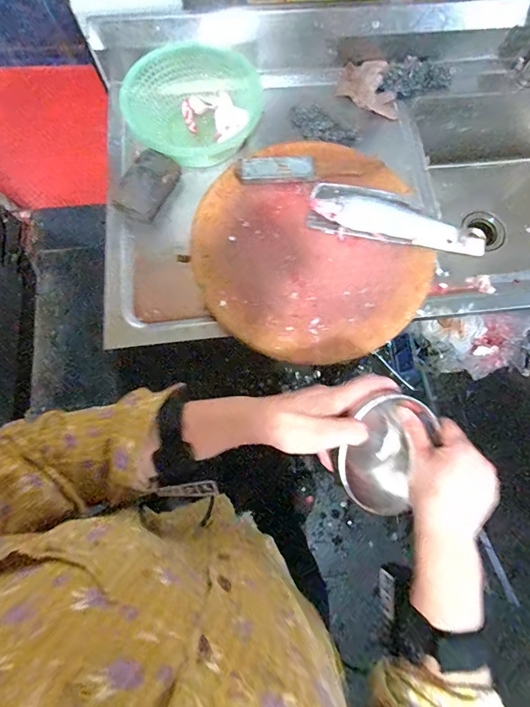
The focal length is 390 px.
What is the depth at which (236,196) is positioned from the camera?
2.144 ft

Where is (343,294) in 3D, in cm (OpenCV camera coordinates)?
(13.2, -10.3, 63.7)

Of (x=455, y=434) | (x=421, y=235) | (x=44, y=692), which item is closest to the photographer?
(x=44, y=692)

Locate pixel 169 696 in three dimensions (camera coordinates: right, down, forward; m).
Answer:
(-0.044, 0.155, 0.203)

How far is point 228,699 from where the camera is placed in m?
0.21

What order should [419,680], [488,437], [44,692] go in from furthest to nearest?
[488,437], [419,680], [44,692]

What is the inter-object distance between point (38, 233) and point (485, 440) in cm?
186.1

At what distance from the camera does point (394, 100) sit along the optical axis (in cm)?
74.8

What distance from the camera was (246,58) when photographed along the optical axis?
27.70 inches

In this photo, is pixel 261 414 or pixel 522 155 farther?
pixel 522 155

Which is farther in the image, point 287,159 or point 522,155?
point 522,155

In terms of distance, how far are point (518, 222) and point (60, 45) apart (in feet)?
7.28

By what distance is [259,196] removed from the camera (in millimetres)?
661

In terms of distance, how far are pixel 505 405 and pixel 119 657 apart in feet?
5.06

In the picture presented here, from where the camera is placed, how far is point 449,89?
78.1 centimetres

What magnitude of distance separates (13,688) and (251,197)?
2.088 feet

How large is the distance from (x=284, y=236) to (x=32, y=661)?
59.2 centimetres

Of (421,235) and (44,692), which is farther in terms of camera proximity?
(421,235)

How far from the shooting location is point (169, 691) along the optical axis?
0.671 ft

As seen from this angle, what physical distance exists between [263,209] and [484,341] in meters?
0.85

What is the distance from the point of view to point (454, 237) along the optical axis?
625mm

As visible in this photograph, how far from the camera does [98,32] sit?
65.2 centimetres

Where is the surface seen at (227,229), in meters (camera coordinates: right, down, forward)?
(-0.064, -0.219, 0.649)
